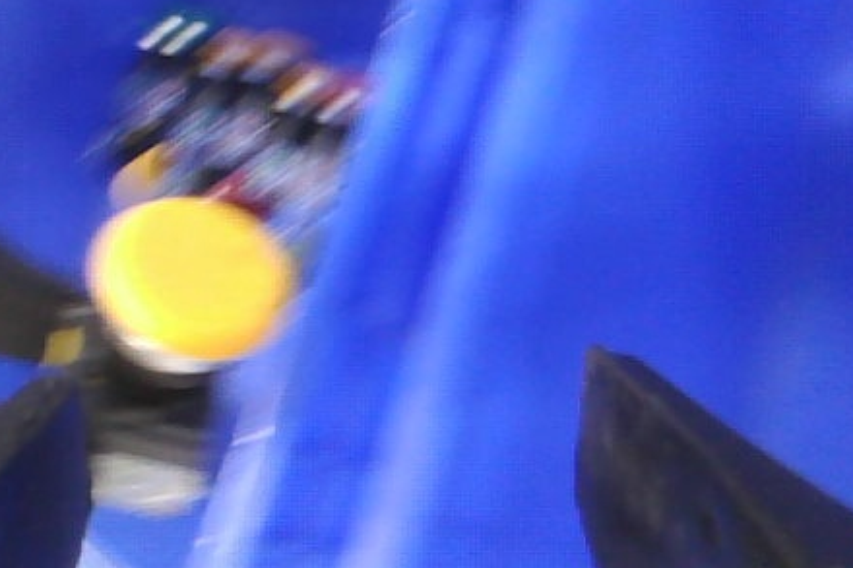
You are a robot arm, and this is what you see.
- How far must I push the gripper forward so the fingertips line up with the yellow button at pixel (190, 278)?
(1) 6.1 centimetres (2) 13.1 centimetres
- (1) 6.1 centimetres
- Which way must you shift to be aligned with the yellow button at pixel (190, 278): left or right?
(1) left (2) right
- (1) left
